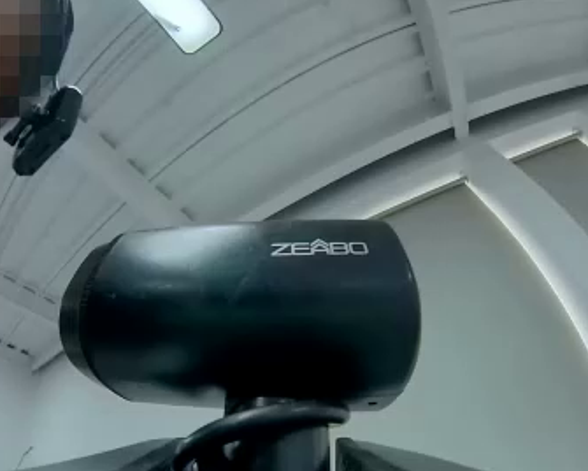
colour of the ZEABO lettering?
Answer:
white or silver
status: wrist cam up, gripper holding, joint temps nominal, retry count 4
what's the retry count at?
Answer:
4 retries
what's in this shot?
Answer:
A dark ZEABO-branded device, likely a hair dryer, is held up close to the camera, with a pale ceiling and a lit light panel behind it.
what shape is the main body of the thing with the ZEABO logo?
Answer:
It's roughly a cylinder lying on its side.
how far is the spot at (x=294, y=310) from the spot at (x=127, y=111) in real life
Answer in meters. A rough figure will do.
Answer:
1.7 m
